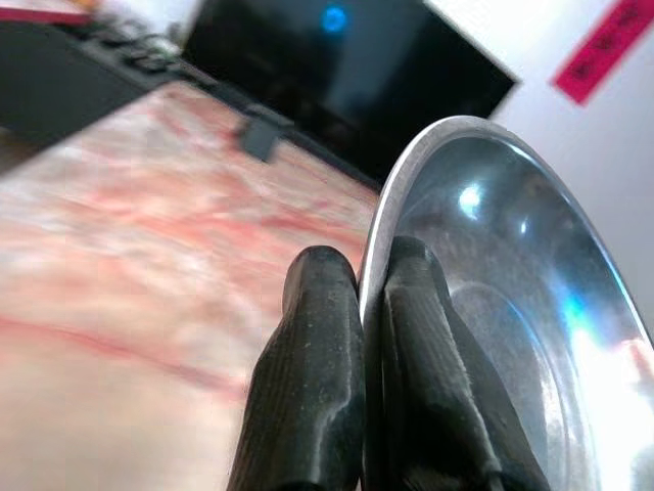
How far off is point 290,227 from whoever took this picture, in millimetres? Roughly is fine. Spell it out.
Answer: five hundred fifty-eight millimetres
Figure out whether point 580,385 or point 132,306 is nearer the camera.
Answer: point 580,385
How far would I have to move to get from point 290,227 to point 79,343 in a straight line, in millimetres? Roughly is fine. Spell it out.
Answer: three hundred thirty-nine millimetres
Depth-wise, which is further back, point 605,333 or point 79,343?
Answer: point 79,343
